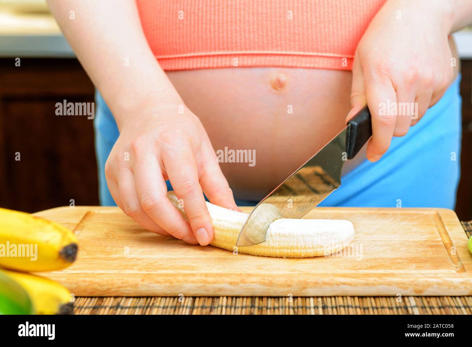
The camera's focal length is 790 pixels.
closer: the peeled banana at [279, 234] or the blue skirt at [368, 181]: the peeled banana
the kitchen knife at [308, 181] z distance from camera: 728 mm
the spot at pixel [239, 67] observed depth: 790 mm
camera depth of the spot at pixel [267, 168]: 822 mm
